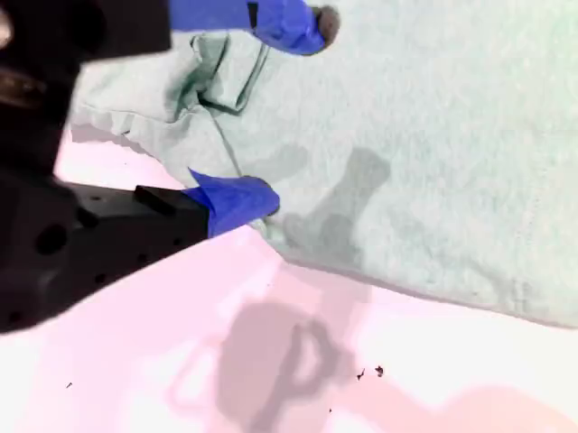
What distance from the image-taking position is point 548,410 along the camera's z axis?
0.09 m

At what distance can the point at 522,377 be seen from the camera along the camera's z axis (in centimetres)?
9.0

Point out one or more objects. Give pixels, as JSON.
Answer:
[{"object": "cloth", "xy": [433, 135]}]

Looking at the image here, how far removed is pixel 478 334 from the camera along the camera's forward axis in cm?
9.7

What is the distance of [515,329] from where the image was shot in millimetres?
92

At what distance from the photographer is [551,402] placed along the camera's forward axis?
8.6 cm

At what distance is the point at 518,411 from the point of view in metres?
0.09

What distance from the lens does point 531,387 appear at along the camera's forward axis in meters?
0.09
